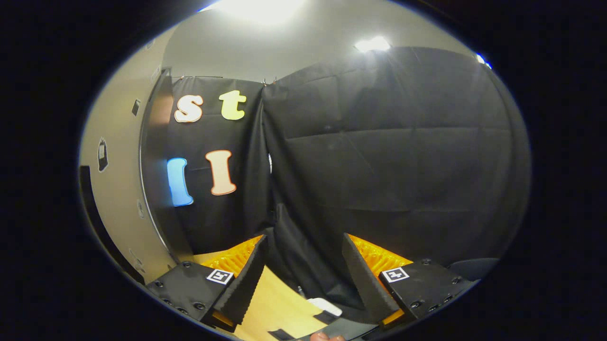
**Question:** What's the as-the-crow-flies distance from the spot at [345, 94] to the spot at [320, 102], in cm?
**Answer:** 16.0 cm

**Question:** Under 100 cm from the camera, the spot at [195, 173]?
**Answer:** yes

**Question:** Quick one: depth of the spot at [383, 229], in cm?
**Answer:** 58.0 cm

